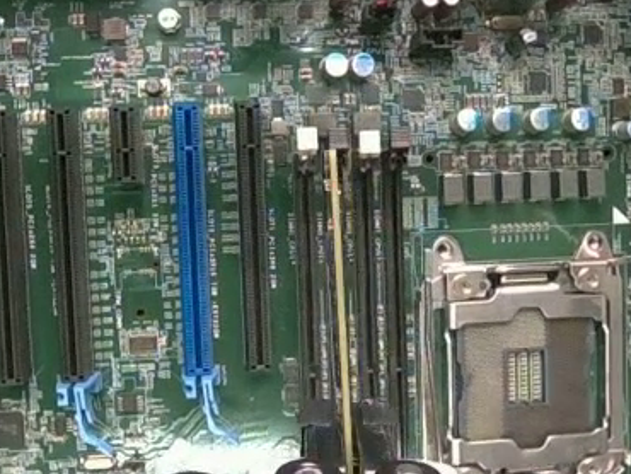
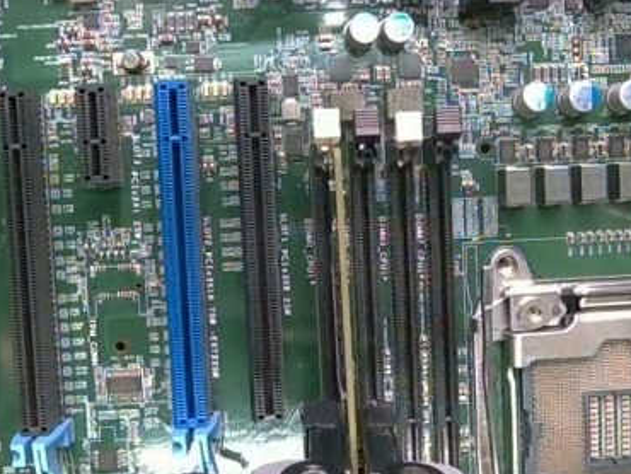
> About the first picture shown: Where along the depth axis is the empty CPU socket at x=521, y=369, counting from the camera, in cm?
24.7 centimeters.
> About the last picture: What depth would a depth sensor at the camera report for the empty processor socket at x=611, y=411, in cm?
19.2 centimeters.
